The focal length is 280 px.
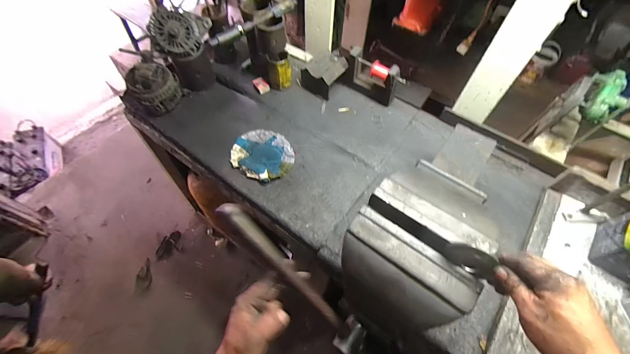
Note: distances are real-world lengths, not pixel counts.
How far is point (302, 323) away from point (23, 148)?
198.6cm

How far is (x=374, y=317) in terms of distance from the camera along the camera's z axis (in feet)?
1.461

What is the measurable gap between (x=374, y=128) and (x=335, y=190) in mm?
265

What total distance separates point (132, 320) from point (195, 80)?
112.6cm

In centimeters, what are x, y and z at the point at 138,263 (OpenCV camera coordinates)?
(-94.3, 46.0, 149.5)

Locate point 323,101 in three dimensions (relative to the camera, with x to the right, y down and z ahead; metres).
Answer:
(0.028, -0.257, 0.954)

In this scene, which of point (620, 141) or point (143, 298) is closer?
point (620, 141)

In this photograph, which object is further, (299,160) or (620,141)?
(620,141)

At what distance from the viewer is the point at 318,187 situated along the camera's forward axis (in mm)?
785

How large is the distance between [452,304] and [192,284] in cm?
143.9

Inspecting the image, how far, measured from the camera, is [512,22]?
0.725 m

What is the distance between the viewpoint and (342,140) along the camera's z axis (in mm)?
878

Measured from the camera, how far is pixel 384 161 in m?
0.845

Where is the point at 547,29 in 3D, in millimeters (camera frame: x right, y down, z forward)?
(574, -363, 690)

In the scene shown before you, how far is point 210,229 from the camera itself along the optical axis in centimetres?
153.3

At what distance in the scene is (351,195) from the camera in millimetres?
771

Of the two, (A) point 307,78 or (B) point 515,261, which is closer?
(B) point 515,261

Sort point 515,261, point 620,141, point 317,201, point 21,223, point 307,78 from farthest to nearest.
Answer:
point 21,223, point 620,141, point 307,78, point 317,201, point 515,261

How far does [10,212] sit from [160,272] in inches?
27.07

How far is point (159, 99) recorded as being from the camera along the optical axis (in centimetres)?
87.0

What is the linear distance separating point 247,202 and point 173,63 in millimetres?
500

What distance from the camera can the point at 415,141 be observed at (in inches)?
34.55

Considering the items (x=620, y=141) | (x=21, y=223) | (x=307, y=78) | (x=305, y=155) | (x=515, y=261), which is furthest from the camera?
(x=21, y=223)
